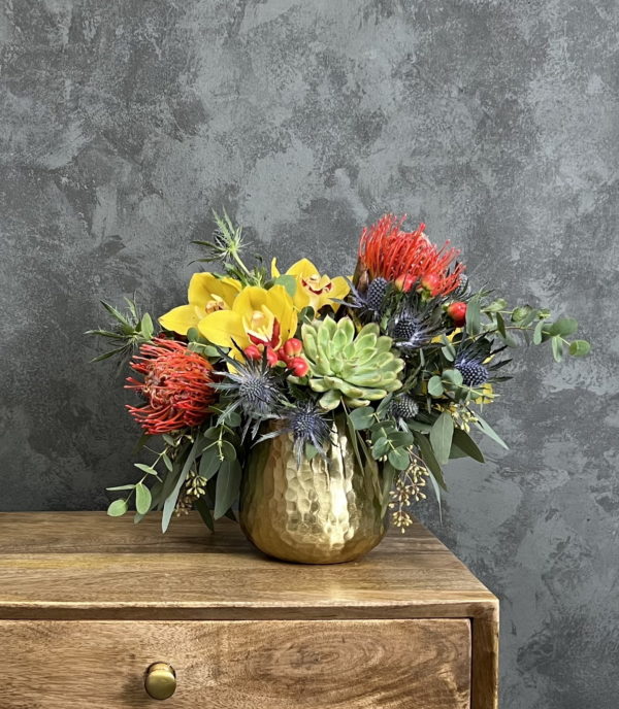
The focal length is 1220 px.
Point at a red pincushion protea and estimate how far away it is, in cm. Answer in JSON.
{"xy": [408, 256], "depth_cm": 109.8}
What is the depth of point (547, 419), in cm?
142.8
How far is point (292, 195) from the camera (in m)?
1.41
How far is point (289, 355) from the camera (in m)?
1.07
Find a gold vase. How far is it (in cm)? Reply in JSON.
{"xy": [312, 501], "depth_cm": 110.5}
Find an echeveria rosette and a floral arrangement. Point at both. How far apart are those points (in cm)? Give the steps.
Echeveria rosette: pixel (350, 363), depth ≈ 108.2 cm
Floral arrangement: pixel (320, 369), depth ≈ 108.0 cm
Gap across the image ≈ 2.7 cm
Depth gap = 108.2 - 108.0 = 0.2 cm
Straight-line distance = √(gap across the image² + depth gap²) = √(2.7² + 0.2²) = 2.7 cm
